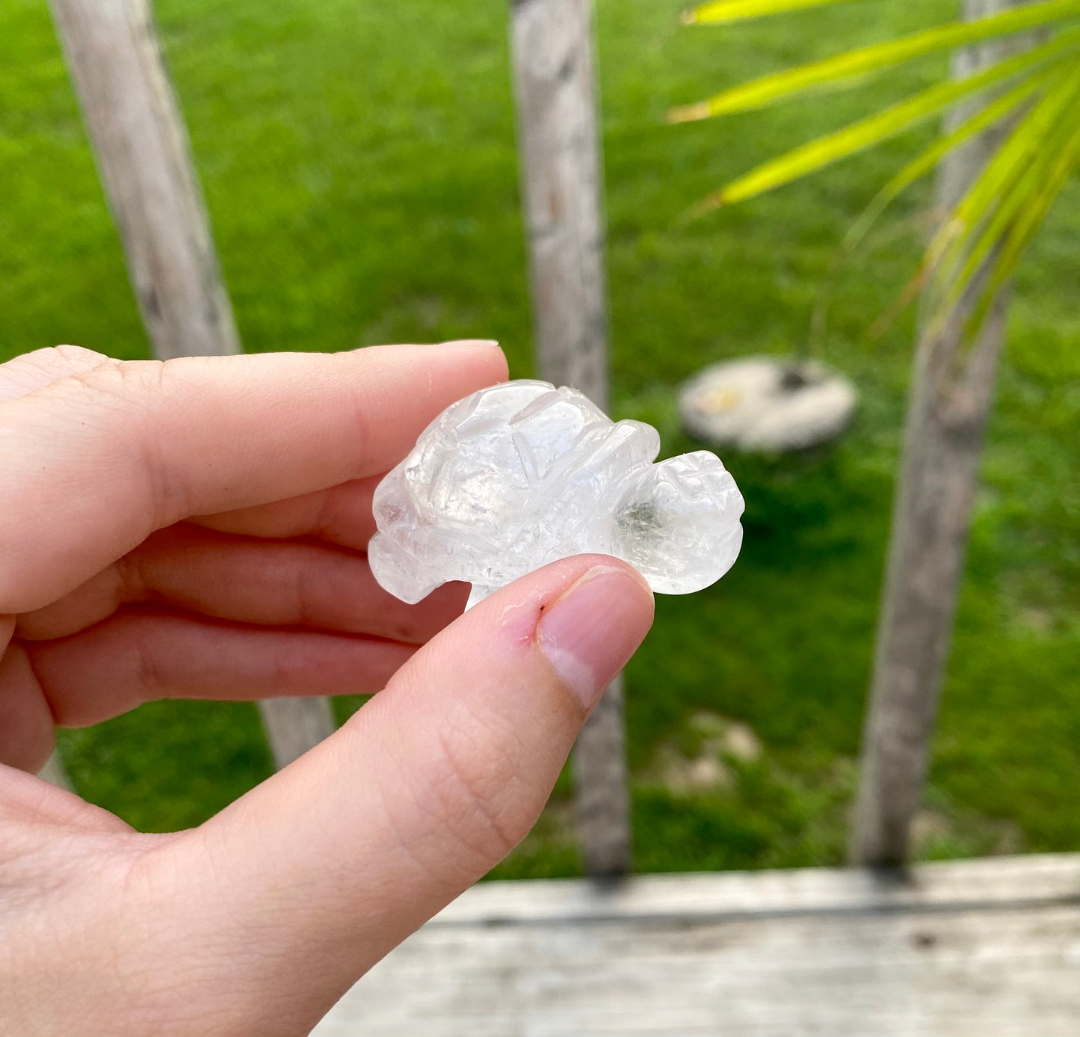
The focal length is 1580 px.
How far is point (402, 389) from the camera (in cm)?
19.1
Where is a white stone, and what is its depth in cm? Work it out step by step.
Position in the image: (546, 498)
Endpoints: (375, 495), (741, 502)
Apparent size = sqrt((741 - 375)^2 + (502 - 495)^2) = 366 px
Physical size ≈ 3.9 cm
Depth = focal length * physical size / apparent size = 1580 * 3.9 / 366 = 16.8 cm
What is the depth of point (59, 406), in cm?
16.4
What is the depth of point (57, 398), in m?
0.16
